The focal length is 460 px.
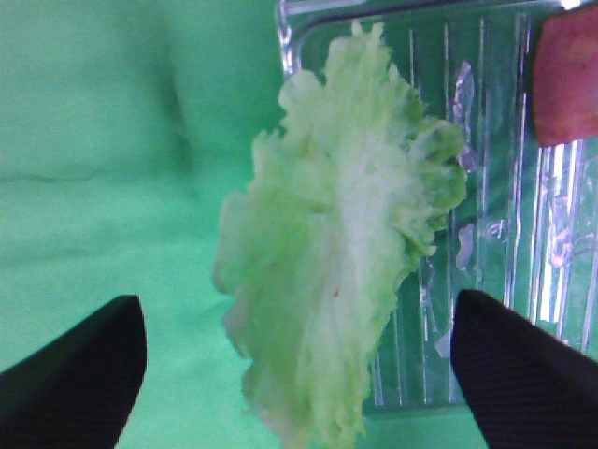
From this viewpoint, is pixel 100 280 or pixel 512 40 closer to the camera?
pixel 512 40

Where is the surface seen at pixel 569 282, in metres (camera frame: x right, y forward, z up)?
(0.108, 0.185, -0.031)

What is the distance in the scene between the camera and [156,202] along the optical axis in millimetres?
176

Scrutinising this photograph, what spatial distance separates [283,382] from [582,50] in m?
0.134

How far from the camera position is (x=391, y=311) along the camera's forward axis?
7.46 inches

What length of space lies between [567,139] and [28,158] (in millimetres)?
191

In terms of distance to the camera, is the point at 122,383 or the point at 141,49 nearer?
the point at 122,383

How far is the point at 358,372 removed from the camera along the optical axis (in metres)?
0.146

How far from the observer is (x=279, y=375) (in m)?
0.102

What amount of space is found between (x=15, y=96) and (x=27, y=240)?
0.058 meters

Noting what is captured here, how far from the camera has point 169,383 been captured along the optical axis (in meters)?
0.216

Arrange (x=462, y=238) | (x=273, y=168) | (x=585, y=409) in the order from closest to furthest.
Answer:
(x=585, y=409) < (x=273, y=168) < (x=462, y=238)

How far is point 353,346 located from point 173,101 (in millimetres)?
101

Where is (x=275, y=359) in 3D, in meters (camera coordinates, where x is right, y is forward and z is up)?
(-0.005, 0.101, -0.034)

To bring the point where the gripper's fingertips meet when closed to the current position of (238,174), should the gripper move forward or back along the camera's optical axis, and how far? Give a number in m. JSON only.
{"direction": "forward", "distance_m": 0.050}

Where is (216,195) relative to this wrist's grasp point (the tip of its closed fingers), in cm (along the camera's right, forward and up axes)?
(-3.1, 5.4, 3.5)

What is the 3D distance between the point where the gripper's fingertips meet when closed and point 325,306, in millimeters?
10

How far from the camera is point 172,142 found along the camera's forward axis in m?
0.166

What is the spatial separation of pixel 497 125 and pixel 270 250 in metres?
0.103

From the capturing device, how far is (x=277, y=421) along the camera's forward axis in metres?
0.101

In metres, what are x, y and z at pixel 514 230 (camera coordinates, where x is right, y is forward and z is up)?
(0.082, 0.176, -0.010)

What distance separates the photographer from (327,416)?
4.91 inches

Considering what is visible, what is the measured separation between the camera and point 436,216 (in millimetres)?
174

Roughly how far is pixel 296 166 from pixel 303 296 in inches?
1.24

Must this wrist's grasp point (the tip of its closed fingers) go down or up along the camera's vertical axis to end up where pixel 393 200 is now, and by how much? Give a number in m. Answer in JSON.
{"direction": "up", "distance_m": 0.033}

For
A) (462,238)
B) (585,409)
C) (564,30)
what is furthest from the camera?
(462,238)
